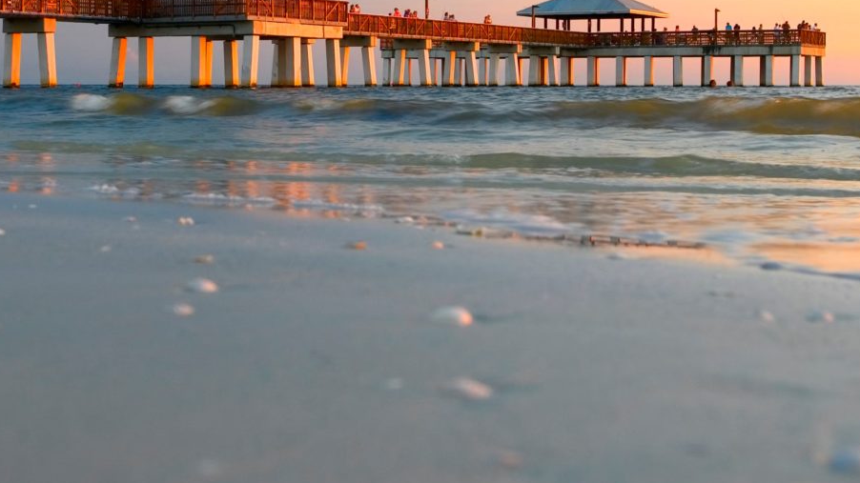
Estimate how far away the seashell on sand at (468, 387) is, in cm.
206.6
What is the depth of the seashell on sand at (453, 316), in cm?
276.4
